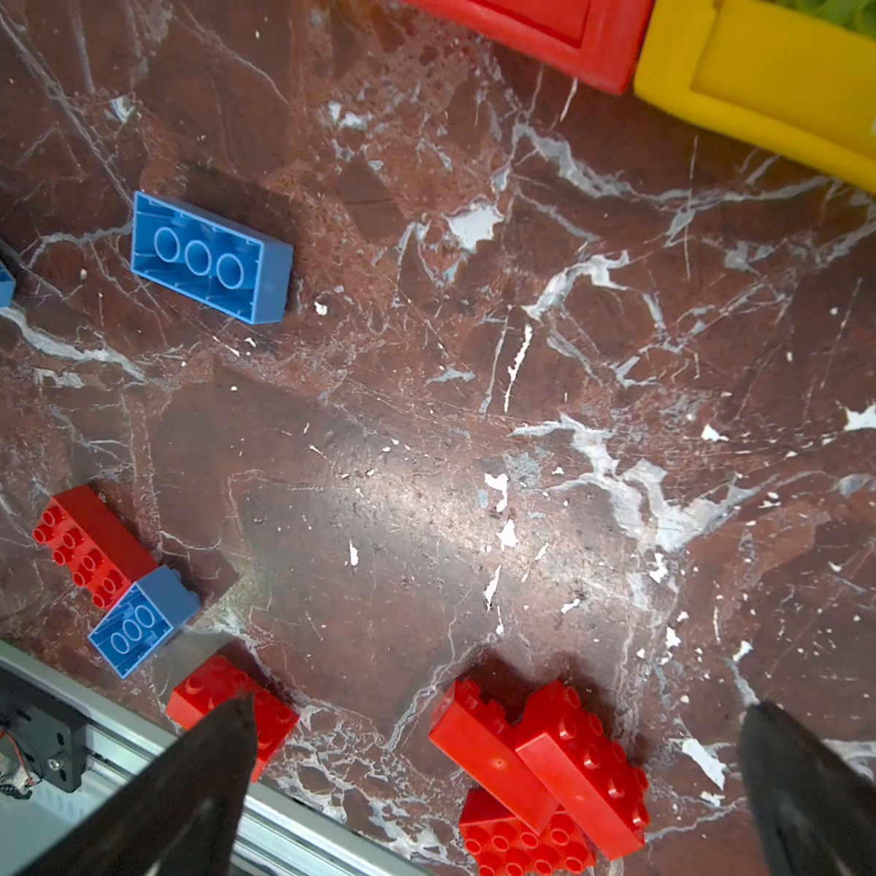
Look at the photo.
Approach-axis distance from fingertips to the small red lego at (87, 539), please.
0.165 meters more.
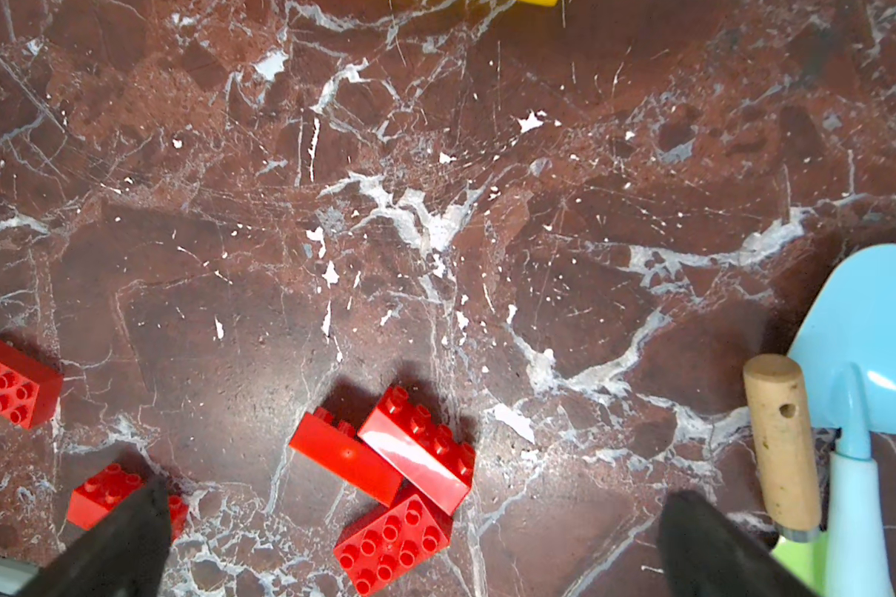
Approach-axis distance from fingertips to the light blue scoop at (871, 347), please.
0.124 meters more.
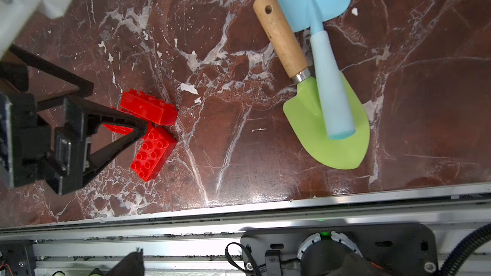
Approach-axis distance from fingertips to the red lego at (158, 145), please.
0.171 meters more.
